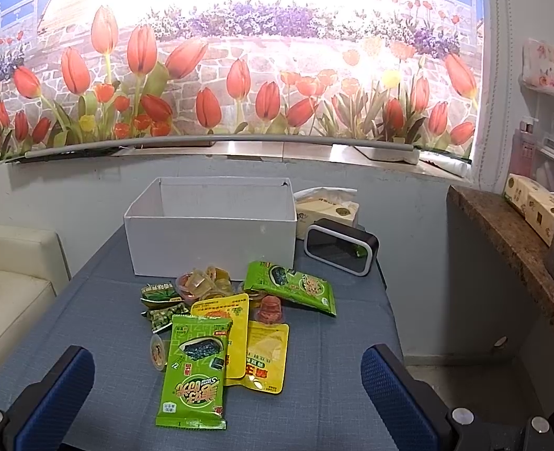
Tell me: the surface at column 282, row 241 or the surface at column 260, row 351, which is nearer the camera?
Measured from the camera, the closer of the surface at column 282, row 241 and the surface at column 260, row 351 is the surface at column 260, row 351.
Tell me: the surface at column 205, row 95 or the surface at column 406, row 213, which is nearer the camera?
Measured from the camera, the closer of the surface at column 205, row 95 and the surface at column 406, row 213 is the surface at column 205, row 95.
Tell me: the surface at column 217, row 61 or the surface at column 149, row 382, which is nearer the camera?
Measured from the camera, the closer of the surface at column 217, row 61 and the surface at column 149, row 382 is the surface at column 149, row 382.
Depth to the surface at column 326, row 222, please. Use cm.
Measured from the camera, the surface at column 326, row 222 is 63 cm away.
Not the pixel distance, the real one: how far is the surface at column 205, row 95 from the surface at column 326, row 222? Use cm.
The 3D distance between the surface at column 205, row 95 and the surface at column 326, row 222 comes to 42 cm.
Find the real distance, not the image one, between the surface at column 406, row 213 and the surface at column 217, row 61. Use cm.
The surface at column 406, row 213 and the surface at column 217, row 61 are 63 cm apart.
